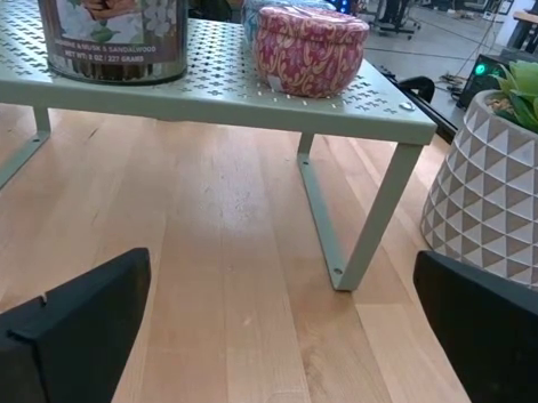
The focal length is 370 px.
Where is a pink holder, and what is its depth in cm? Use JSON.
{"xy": [311, 39], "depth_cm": 18.4}
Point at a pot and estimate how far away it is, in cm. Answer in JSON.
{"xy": [521, 217], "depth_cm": 25.6}
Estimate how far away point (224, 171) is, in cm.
38.9
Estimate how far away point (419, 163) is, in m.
0.469
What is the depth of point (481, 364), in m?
0.081
